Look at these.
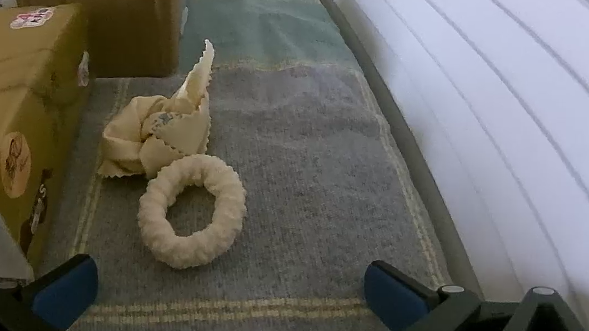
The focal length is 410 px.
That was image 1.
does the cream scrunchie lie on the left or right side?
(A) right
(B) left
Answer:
(B)
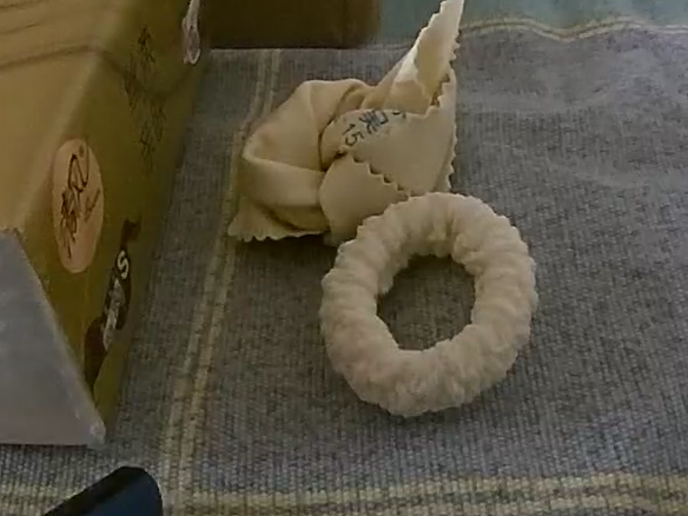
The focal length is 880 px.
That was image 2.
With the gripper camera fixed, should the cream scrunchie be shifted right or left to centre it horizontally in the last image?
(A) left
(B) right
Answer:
(A)
